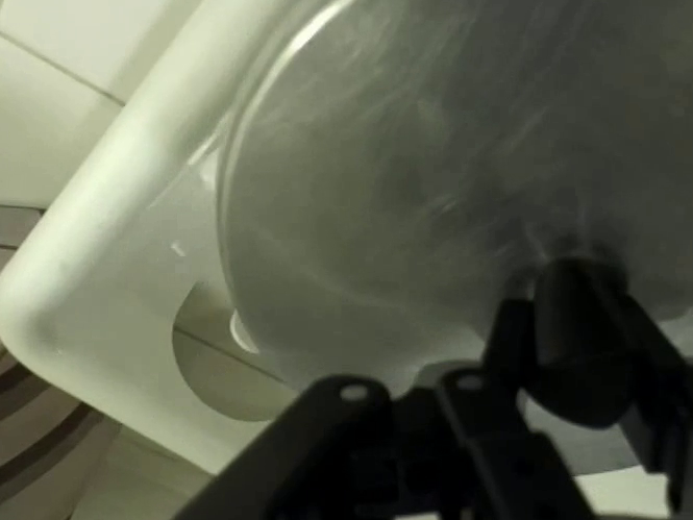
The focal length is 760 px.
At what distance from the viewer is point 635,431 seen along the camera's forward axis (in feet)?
0.478

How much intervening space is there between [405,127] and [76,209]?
4.98 inches

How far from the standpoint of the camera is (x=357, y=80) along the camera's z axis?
14.3cm

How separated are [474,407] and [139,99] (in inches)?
5.30

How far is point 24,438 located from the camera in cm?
32.4

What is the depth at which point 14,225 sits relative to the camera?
1.238ft

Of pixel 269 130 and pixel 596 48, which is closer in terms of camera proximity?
pixel 596 48

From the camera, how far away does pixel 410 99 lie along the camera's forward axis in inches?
5.66

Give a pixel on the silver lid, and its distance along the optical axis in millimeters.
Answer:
[572,103], 138 millimeters

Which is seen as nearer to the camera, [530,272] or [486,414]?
[486,414]

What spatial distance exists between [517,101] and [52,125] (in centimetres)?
27.5

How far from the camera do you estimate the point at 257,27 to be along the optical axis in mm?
184

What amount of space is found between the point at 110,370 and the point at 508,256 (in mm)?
177

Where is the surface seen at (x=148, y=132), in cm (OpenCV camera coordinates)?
(-5.2, -3.4, 21.1)

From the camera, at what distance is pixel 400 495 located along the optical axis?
0.120 m

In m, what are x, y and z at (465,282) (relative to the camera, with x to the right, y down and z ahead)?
(0.027, 0.005, 0.169)

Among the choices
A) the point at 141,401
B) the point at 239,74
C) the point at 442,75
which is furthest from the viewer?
the point at 141,401

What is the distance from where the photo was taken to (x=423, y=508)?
0.403ft
